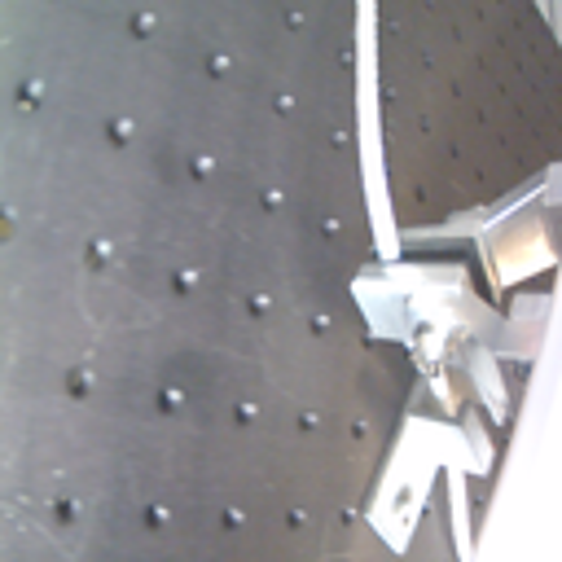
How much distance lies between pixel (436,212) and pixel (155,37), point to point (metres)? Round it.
0.13 metres

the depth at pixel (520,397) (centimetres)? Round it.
23 centimetres

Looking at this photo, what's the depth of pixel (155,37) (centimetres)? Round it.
12 centimetres

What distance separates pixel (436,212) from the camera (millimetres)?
193 millimetres

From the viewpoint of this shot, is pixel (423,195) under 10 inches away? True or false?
true

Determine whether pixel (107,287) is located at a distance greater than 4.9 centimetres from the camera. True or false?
true

